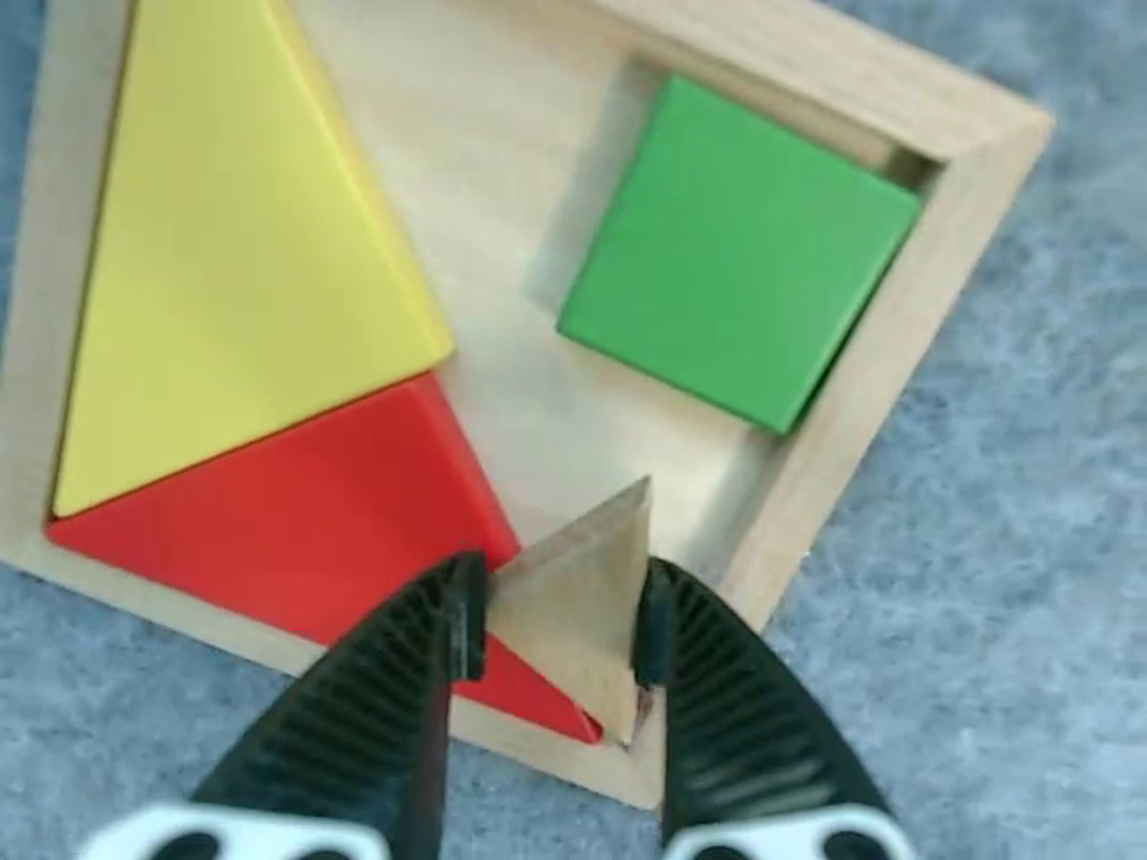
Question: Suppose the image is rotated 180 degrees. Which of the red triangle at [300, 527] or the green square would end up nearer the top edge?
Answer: The red triangle.

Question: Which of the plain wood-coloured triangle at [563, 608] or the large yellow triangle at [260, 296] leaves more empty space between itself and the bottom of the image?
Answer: The large yellow triangle.

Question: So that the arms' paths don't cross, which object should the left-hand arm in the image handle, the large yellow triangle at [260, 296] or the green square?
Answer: The large yellow triangle.

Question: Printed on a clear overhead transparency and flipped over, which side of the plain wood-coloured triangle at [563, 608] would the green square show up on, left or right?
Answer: Left.

